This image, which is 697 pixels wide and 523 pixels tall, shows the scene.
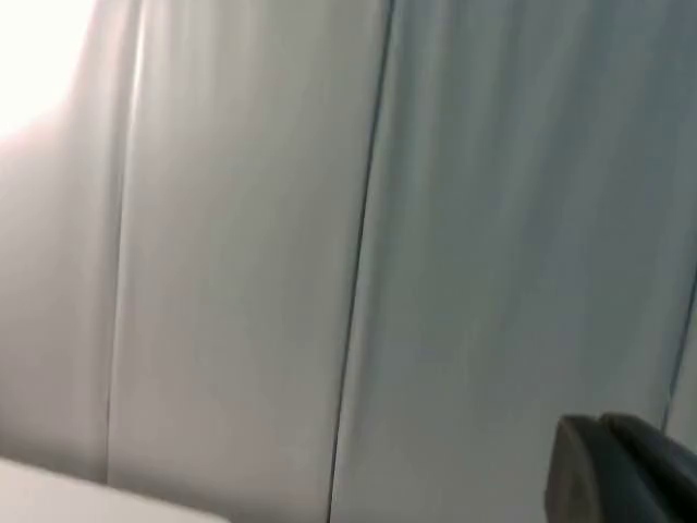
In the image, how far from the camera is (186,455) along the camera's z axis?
2.953 ft

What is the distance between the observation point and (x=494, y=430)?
777mm

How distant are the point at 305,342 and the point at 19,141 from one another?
1.504 ft

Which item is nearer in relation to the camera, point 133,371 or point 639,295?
point 639,295

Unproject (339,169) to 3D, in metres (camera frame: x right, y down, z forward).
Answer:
(-0.009, -0.128, 0.761)

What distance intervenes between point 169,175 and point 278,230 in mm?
155

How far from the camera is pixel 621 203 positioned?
27.37 inches

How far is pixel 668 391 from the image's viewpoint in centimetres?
71.3

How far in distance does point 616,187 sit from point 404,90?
0.808 feet

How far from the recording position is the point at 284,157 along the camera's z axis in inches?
30.55

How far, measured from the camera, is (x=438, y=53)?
713 millimetres

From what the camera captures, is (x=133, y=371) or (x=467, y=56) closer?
(x=467, y=56)

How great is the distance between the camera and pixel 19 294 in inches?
36.48

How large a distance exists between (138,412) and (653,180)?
0.70m

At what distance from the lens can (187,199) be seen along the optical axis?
2.696ft

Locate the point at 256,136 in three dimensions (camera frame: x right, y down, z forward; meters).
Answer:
(-0.107, -0.169, 0.781)

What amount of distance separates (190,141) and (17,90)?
24.8 centimetres

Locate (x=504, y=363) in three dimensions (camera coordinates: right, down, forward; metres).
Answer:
(0.180, 0.095, 0.759)

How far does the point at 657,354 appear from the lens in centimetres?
71.3

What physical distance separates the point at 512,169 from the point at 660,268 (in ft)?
0.60
